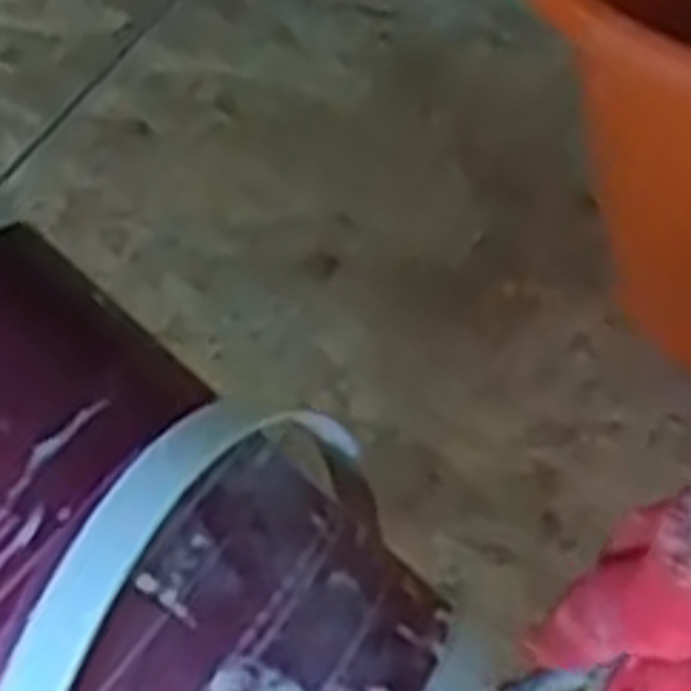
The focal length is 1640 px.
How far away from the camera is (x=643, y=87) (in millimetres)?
576

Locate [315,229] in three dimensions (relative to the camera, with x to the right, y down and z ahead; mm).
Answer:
(-14, -56, 791)

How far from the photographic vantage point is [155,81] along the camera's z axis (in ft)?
2.959

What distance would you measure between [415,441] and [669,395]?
0.372ft

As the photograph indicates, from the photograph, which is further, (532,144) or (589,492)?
(532,144)

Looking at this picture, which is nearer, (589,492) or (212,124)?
(589,492)

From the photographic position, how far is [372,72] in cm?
87.9

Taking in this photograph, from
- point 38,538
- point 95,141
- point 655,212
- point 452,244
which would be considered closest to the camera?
point 38,538

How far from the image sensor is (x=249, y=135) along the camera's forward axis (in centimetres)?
84.8

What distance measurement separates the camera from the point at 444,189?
31.68 inches

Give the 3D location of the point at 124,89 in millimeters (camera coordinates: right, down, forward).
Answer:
(-118, -137, 888)

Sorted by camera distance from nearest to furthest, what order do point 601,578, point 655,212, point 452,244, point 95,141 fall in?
point 601,578
point 655,212
point 452,244
point 95,141

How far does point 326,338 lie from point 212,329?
0.171 ft

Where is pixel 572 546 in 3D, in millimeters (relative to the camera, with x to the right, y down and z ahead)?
(90, 80, 650)

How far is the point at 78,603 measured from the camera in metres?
0.311

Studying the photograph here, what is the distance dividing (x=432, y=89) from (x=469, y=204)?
103 mm

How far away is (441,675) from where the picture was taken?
13.74 inches

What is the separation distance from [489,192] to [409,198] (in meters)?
0.039

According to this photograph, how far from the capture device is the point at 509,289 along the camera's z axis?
0.753 meters

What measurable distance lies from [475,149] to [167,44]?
0.195 meters

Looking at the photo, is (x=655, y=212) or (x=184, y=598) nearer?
(x=184, y=598)

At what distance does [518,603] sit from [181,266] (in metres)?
0.248

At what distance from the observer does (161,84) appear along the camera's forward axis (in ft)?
2.958
